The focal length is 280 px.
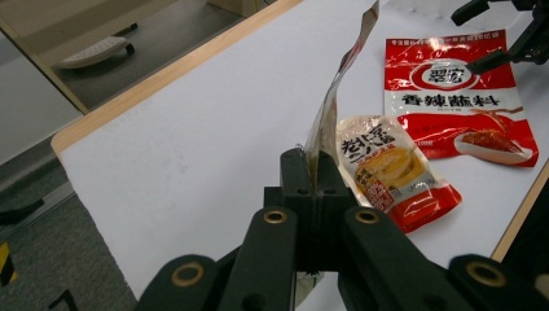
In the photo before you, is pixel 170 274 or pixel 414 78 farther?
pixel 414 78

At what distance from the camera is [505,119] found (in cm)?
32.1

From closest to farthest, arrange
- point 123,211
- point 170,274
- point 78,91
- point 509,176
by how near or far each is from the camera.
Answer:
1. point 170,274
2. point 509,176
3. point 123,211
4. point 78,91

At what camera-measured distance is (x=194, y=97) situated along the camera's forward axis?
460 millimetres

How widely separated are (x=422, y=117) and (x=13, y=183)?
168.8 centimetres

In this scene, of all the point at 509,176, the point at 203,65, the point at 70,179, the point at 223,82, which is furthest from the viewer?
the point at 203,65

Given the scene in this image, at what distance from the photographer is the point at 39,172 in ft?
4.393

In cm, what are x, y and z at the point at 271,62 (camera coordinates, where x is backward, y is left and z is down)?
(-48.9, 0.6, -16.1)

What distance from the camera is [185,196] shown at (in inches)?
13.59

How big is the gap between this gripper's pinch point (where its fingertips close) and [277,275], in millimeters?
63

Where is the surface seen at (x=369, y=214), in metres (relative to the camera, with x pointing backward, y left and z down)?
(-0.075, -0.025, 0.016)

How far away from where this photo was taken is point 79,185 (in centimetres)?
37.8

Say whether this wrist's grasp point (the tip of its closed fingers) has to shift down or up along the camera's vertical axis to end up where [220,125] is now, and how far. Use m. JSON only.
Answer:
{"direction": "up", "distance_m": 0.052}

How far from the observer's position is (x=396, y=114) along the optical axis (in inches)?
14.31

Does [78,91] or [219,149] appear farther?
[78,91]

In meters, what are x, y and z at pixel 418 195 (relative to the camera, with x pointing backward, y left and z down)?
(-0.272, -0.140, 0.038)

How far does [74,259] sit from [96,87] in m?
1.002

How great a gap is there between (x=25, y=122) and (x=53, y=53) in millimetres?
324

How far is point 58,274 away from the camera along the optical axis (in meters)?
1.016

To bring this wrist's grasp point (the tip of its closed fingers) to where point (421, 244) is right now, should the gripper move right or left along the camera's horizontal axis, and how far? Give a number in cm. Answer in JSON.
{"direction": "right", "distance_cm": 13.3}

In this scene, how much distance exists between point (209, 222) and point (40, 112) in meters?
1.356

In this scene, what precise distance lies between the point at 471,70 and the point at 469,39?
0.295 feet

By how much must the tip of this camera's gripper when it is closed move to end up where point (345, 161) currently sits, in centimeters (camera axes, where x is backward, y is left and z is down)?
(-22.5, -7.5, -0.1)

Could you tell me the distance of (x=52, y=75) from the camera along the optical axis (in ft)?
3.967

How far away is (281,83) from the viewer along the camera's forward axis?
17.74 inches

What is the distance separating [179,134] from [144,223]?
0.459 ft

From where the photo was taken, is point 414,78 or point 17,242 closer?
point 414,78
